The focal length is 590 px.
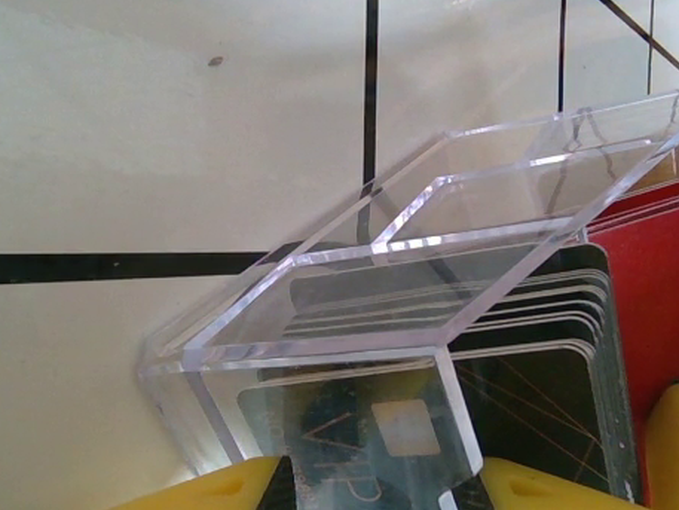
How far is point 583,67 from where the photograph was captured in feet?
0.71

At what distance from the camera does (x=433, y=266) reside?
0.302ft

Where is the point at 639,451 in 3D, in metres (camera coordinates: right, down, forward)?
(0.059, 0.038, 0.111)

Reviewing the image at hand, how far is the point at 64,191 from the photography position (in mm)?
85

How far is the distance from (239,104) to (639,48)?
0.23 metres

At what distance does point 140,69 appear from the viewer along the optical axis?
0.09 m

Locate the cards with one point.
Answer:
[550,356]

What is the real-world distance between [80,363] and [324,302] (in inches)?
1.45

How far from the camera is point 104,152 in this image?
0.290ft

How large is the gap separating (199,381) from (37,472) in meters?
0.03

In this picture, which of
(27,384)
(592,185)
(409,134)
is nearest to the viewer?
(27,384)

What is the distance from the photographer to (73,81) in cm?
8.5

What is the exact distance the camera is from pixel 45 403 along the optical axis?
0.08 m

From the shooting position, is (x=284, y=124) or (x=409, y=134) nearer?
(x=284, y=124)

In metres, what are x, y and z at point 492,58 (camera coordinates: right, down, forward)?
(0.044, -0.056, 0.167)

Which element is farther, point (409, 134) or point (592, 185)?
point (409, 134)

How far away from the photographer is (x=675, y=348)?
4.20 inches

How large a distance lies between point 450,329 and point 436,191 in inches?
2.57
